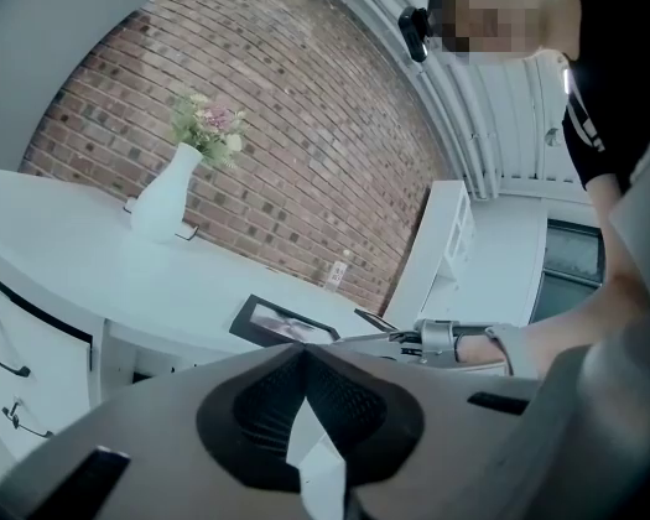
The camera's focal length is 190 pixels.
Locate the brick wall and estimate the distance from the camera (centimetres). [282, 154], 72.7 cm
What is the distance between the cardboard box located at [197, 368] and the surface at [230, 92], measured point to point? The camera can't see the cardboard box from here.
